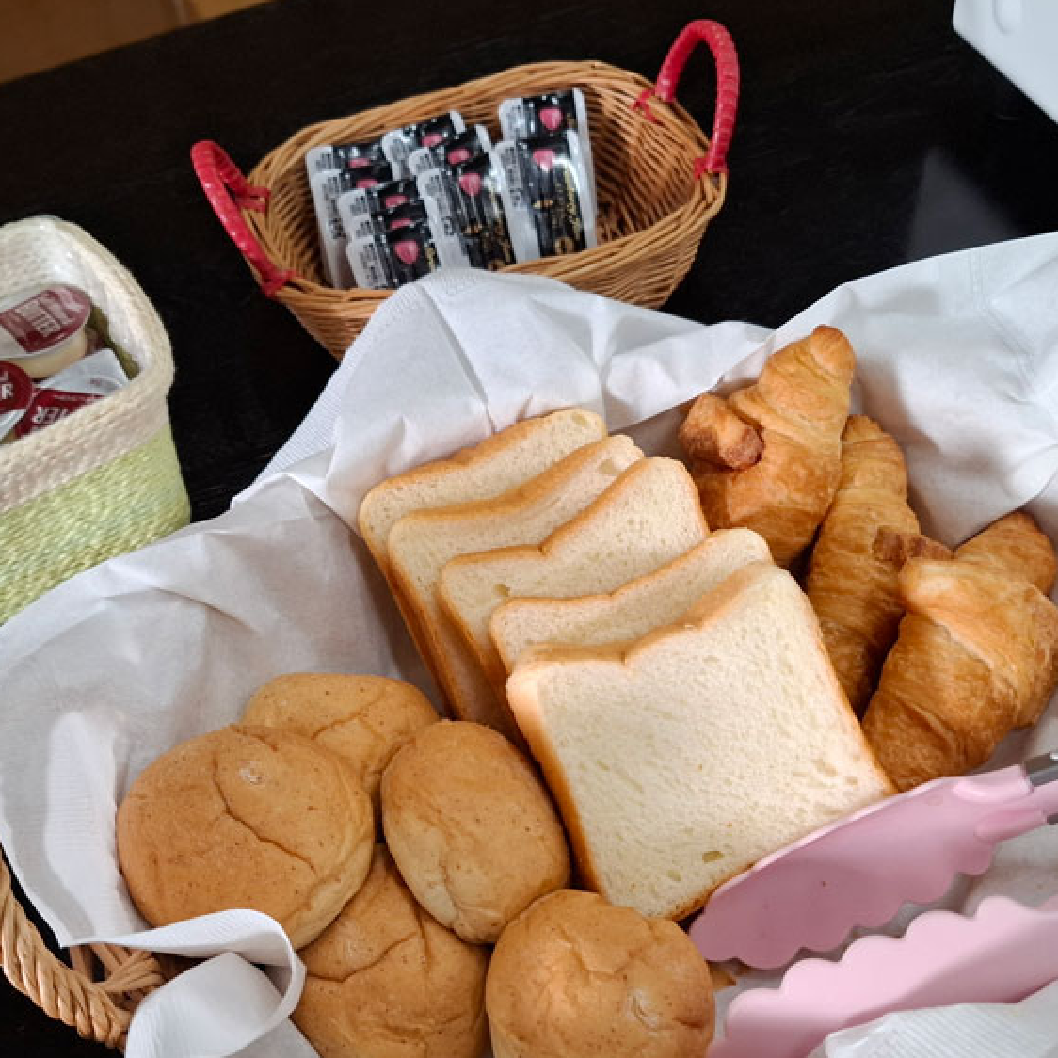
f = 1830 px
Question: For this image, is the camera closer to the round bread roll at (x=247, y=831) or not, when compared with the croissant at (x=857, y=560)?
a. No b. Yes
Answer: b

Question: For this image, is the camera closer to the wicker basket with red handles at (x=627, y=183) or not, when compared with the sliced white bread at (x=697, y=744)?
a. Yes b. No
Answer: b

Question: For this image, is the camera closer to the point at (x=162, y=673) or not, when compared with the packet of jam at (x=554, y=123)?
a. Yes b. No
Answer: a

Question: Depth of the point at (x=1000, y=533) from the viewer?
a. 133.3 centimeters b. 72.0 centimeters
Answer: b

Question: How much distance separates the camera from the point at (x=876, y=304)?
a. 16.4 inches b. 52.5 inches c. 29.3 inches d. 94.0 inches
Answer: c

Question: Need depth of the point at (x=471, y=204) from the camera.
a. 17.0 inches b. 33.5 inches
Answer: b

